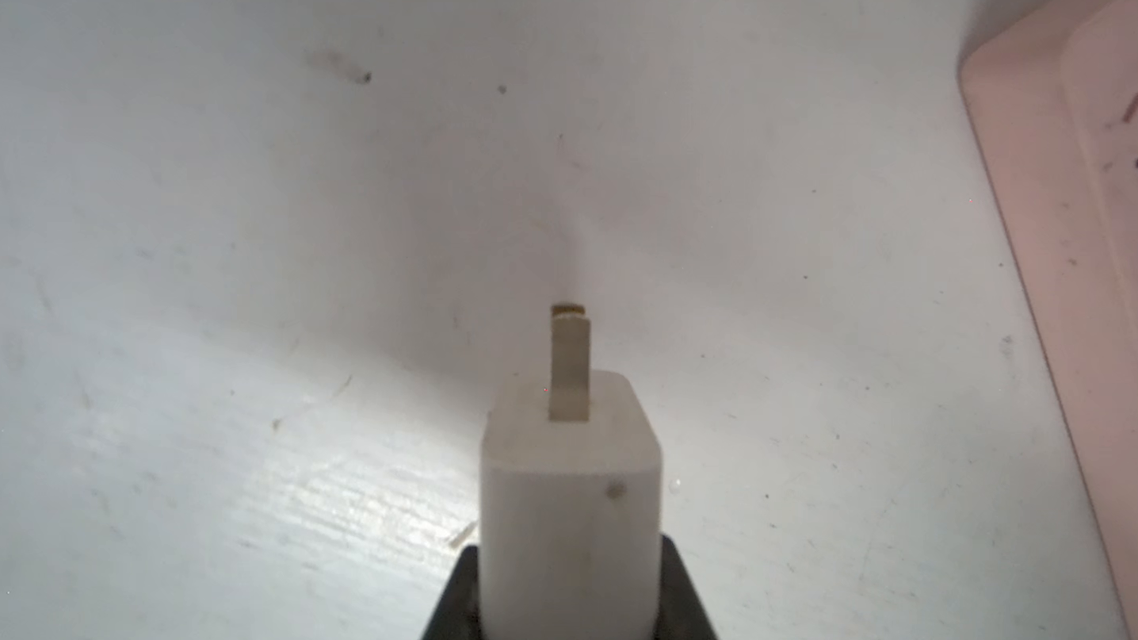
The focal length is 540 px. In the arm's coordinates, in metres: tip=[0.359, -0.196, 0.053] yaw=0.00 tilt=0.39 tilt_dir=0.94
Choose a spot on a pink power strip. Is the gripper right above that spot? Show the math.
Pink power strip: pixel (1111, 108)
Going straight down, the gripper lands at: (551, 567)
Error right in the image ≈ 0.133 m
Error up in the image ≈ 0.078 m
Image right, in the arm's axes = (cos(yaw), sin(yaw)) = (cos(0.00), sin(0.00)) = (1.000, 0.000)
Image up, in the arm's axes = (-sin(yaw), cos(yaw)) = (0.000, 1.000)
Move = error right × image right + error up × image up = 0.133 × (1.000, 0.000) + 0.078 × (0.000, 1.000) = (0.133, 0.078) m
New position = tip + move = (0.359, -0.196) + (0.133, 0.078) = (0.492, -0.118) m
Distance to move = √(0.133² + 0.078²) = 0.154 m
Lined up (within 0.02 m)? 0.154 ≥ 0.02, so no
